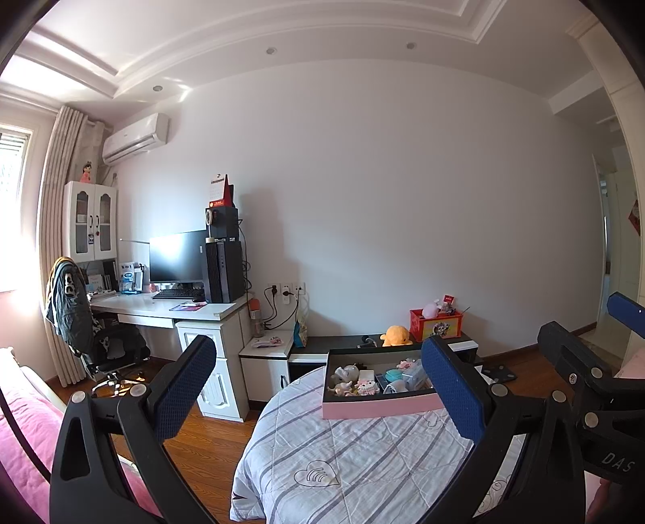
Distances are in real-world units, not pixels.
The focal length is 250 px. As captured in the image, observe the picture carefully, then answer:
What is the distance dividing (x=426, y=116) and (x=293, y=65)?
1.161 m

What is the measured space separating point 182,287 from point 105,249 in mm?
990

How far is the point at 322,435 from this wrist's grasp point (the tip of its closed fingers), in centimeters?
37.6

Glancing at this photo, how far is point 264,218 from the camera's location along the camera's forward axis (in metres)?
1.673

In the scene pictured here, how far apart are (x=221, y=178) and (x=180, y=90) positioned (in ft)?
4.193

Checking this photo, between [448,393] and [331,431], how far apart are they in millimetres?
409

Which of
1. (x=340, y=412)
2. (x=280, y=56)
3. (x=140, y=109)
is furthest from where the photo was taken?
(x=140, y=109)

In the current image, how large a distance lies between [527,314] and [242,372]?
231.5cm

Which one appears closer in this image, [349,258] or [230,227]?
[230,227]

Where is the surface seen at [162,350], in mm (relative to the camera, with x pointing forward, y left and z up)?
(1889, 1430, -791)

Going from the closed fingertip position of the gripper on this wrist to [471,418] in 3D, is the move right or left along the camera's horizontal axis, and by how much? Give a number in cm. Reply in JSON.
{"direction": "right", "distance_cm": 5.3}

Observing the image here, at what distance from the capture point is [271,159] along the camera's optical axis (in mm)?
1646

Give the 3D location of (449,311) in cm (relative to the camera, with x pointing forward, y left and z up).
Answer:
(150.2, -90.5, -31.4)

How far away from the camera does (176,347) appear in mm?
1866

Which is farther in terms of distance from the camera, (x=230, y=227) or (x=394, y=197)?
(x=394, y=197)

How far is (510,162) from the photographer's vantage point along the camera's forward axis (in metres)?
1.483

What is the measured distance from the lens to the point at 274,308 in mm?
1681

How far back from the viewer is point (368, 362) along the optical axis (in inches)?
25.49

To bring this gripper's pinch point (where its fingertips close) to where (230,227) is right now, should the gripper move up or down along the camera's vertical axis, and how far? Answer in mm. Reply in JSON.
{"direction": "up", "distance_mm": 270}

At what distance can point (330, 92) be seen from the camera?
157.2cm

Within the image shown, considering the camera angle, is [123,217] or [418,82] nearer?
[418,82]

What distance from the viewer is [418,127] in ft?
5.062

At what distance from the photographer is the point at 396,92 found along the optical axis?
1528mm

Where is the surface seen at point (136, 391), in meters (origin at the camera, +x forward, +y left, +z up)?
(0.063, 0.065, -0.046)

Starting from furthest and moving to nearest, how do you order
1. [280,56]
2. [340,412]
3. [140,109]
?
[140,109] → [280,56] → [340,412]

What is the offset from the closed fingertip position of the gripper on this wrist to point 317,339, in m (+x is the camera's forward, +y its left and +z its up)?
(1.498, -0.008, -0.470)

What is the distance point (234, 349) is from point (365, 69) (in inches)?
89.03
